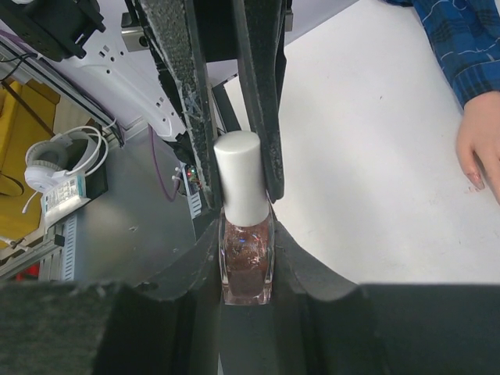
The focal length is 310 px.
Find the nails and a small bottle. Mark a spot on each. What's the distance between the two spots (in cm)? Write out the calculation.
Nails: pixel (475, 181), depth ≈ 42.7 cm
Small bottle: pixel (247, 269), depth ≈ 11.1 cm
Gap across the image ≈ 32.1 cm
Depth gap = 42.7 - 11.1 = 31.6 cm
Distance = √(gap across the image² + depth gap²) = √(32.1² + 31.6²) = 45.0 cm
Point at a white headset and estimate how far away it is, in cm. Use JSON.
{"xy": [55, 169], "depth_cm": 80.3}
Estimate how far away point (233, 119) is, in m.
0.719
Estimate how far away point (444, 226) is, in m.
0.425
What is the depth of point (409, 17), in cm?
62.5
